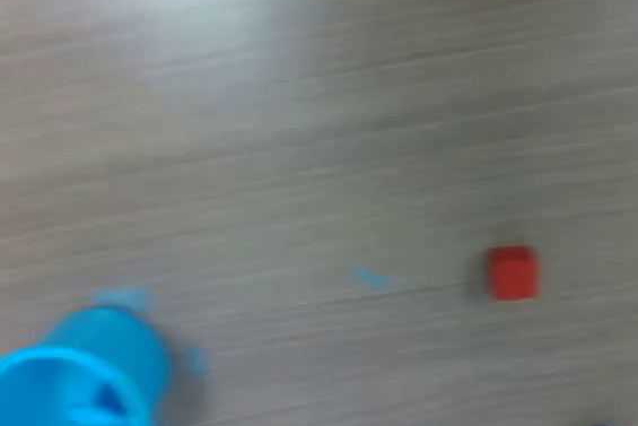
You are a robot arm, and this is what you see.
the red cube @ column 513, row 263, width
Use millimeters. 28 mm.
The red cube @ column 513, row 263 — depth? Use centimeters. 40.7 cm.
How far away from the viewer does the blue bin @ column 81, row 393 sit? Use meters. 0.457 m.
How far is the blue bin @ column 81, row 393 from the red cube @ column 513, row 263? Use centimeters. 29.0 cm.
